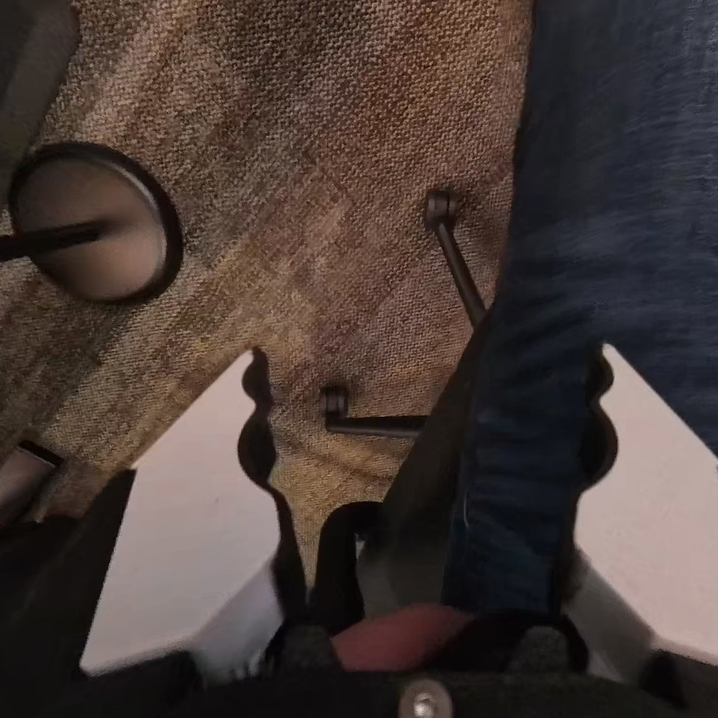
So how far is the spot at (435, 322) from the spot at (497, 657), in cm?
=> 74.0
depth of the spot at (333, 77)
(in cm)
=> 70.9
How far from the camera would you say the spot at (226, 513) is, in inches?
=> 3.1
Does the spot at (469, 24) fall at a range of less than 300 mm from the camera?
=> No.
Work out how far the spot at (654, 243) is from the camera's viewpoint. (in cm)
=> 13.9
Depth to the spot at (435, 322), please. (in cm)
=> 82.5
